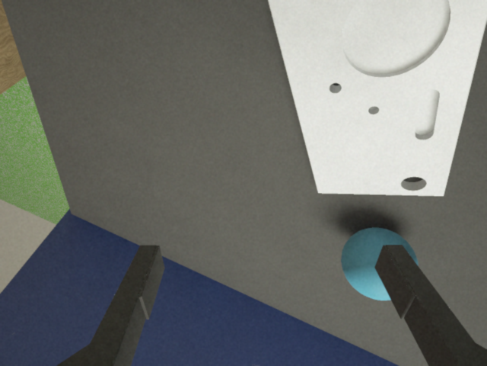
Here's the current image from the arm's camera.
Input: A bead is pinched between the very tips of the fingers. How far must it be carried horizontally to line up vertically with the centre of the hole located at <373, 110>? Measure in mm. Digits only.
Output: 35
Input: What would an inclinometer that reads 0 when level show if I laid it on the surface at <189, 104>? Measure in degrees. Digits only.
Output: 0
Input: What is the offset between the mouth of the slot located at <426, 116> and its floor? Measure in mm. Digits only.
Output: 5
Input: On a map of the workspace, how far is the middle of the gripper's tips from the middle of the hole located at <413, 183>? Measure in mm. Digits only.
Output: 95
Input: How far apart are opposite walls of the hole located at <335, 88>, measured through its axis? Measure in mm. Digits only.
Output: 7
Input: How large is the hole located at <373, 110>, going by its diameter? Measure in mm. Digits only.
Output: 6
